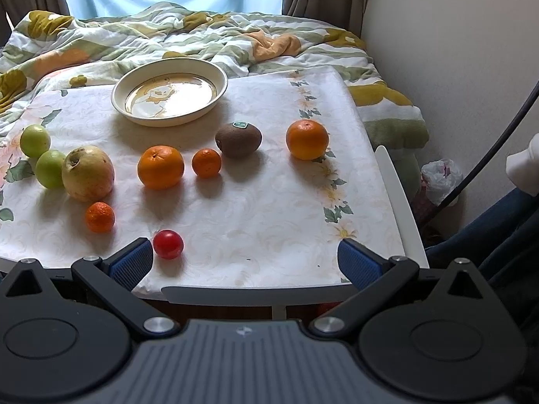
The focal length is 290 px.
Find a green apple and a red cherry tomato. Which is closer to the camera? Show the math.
Green apple: pixel (34, 139), depth ≈ 35.7 cm
Red cherry tomato: pixel (168, 244), depth ≈ 27.8 cm
Compare the depths: 27.8 < 35.7
Answer: red cherry tomato
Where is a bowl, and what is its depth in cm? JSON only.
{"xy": [172, 91], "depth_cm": 48.8}
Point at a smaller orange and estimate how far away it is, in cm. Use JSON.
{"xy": [99, 214], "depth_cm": 29.2}
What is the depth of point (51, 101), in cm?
48.8
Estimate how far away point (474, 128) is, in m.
0.618
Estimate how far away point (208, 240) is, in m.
0.308
